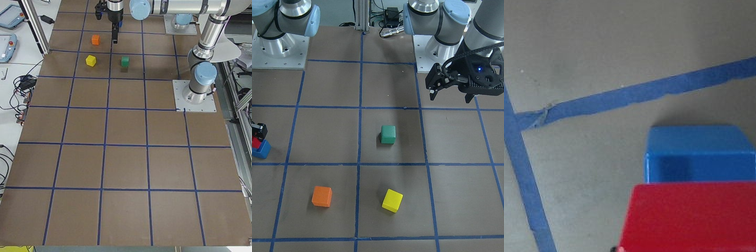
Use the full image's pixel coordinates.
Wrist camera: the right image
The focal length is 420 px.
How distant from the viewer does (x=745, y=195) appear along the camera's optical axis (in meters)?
0.142

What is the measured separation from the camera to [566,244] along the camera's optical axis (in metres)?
0.243

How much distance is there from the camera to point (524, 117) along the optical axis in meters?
0.228

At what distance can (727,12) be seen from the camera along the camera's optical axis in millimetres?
206

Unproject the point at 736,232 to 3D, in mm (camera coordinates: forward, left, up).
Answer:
(121, -31, -31)

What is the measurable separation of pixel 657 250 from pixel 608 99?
117mm

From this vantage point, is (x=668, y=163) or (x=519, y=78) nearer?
(x=668, y=163)

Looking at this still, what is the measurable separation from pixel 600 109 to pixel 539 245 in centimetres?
8.7

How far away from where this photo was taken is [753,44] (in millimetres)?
209

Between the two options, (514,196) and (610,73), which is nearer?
(610,73)

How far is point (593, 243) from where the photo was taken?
0.241 metres

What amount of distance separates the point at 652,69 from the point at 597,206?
82 millimetres

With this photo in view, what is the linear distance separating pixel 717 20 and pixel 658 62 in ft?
0.120

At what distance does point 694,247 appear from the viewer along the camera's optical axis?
116 mm

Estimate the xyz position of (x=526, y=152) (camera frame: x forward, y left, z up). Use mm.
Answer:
(232, 56, -14)

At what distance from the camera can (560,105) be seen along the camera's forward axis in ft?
0.737

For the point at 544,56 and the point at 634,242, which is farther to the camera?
the point at 544,56

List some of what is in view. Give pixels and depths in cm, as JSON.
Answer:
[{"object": "blue block", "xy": [700, 154], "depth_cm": 17.4}]
